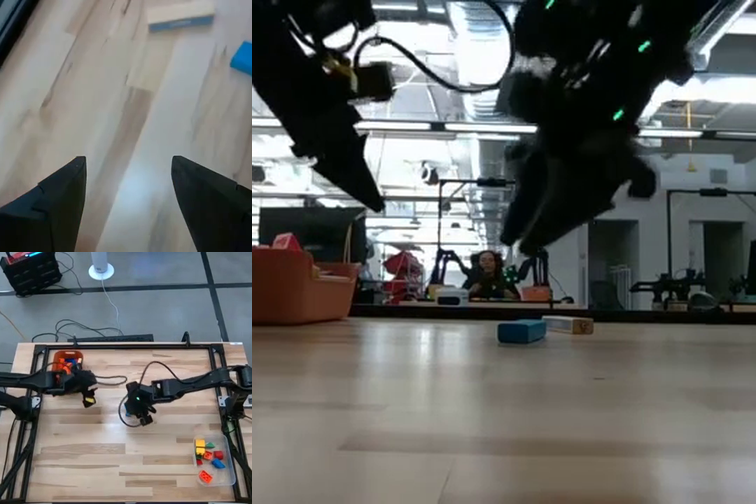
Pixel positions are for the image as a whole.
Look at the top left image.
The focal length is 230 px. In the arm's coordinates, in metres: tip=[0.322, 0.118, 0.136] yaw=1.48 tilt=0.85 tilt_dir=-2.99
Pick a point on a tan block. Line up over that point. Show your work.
Tan block: at (180, 16)
Spot straight below the gripper: (153, 204)
Offset right in the image ≈ 0.055 m
Offset up in the image ≈ 0.203 m
Image right, in the arm's axes = (cos(yaw), sin(yaw)) = (cos(1.48), sin(1.48)) = (0.091, 0.996)
Image up, in the arm's axes = (-sin(yaw), cos(yaw)) = (-0.996, 0.091)
Move = offset right · image right + offset up · image up = 0.055 · (0.091, 0.996) + 0.203 · (-0.996, 0.091) = (-0.197, 0.073) m
Goal = tip + move = (0.322, 0.118) + (-0.197, 0.073) = (0.125, 0.191) m
Distance to move = √((-0.197)² + 0.073²) = 0.210 m
Lined up already (within 0.02 m)? 0.210 ≥ 0.02, so no
